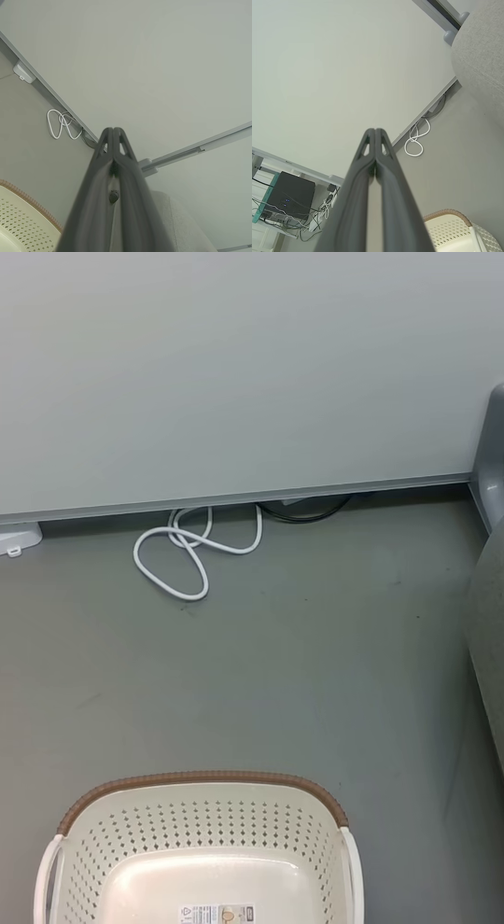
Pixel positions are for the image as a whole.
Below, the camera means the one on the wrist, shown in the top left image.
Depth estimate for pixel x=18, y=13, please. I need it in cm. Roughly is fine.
57 cm
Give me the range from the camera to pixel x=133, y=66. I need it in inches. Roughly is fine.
26 in
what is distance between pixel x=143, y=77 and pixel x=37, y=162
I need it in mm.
517 mm
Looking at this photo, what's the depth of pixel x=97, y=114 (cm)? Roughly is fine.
80 cm
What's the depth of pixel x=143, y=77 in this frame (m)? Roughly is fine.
0.68 m
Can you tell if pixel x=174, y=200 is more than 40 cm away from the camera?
yes
